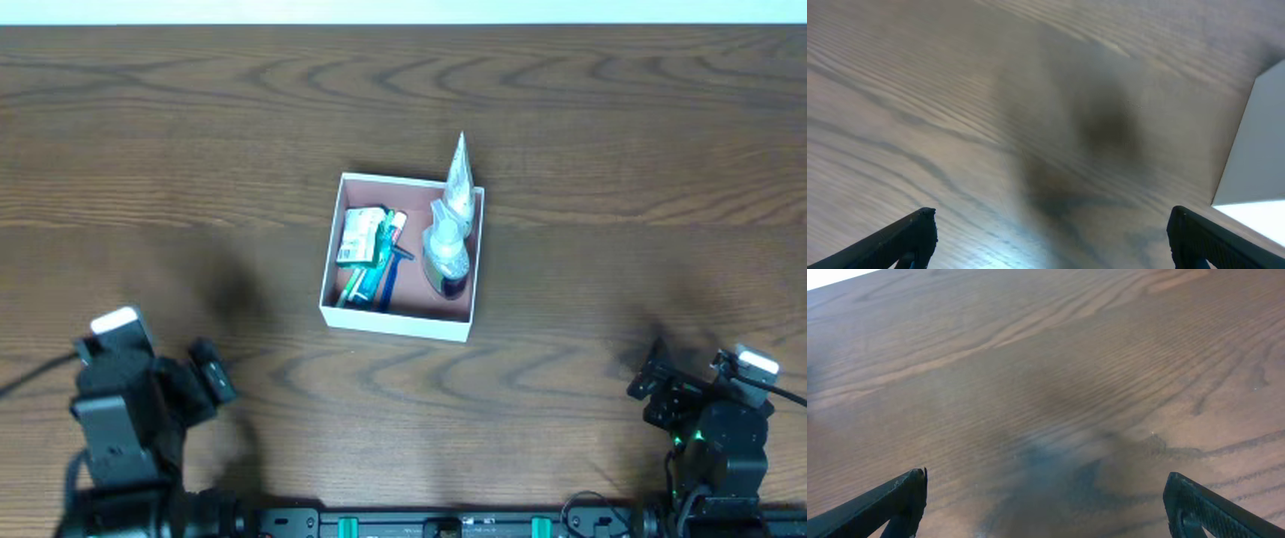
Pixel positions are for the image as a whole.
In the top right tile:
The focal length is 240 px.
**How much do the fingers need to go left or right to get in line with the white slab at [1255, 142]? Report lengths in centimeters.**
Right by 21.6 cm.

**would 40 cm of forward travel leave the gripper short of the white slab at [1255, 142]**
Nope.

